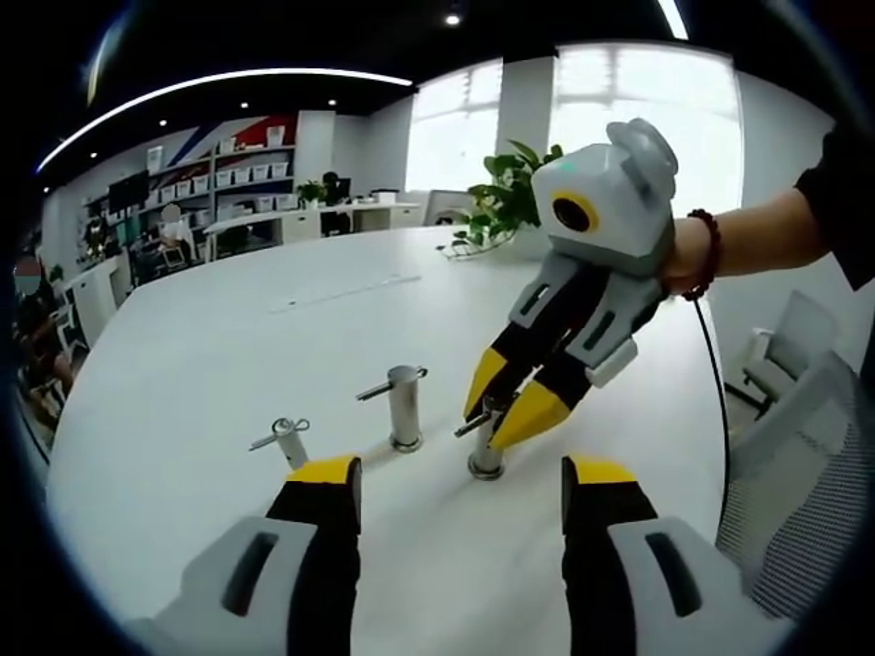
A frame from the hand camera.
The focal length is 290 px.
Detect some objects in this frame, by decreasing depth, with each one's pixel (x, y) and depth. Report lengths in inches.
1. white storage bin: [283, 201]; 153.3 in
2. white storage bin: [264, 204]; 146.9 in
3. white storage bin: [278, 171]; 145.2 in
4. white storage bin: [260, 172]; 137.0 in
5. white storage bin: [275, 135]; 133.2 in
6. white storage bin: [242, 174]; 127.8 in
7. green potted plant: [312, 192]; 108.7 in
8. white desk: [298, 224]; 93.5 in
9. green potted plant: [505, 208]; 29.1 in

